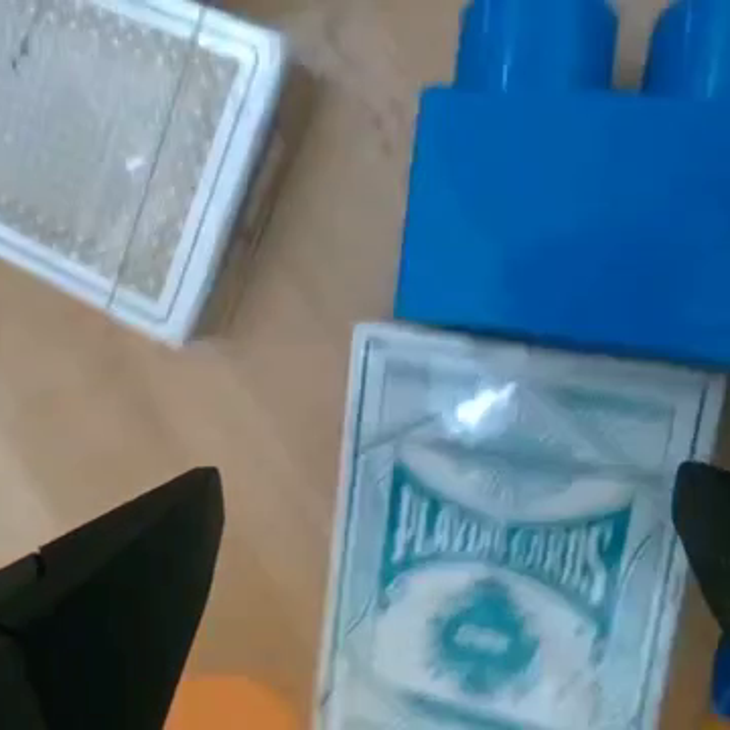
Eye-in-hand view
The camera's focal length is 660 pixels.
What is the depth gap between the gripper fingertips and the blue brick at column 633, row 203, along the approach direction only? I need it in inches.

0.3 inches

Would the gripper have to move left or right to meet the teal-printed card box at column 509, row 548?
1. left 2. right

2

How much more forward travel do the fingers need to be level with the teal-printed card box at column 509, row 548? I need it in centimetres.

0.7 centimetres

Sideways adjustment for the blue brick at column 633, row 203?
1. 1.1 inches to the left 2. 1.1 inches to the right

2

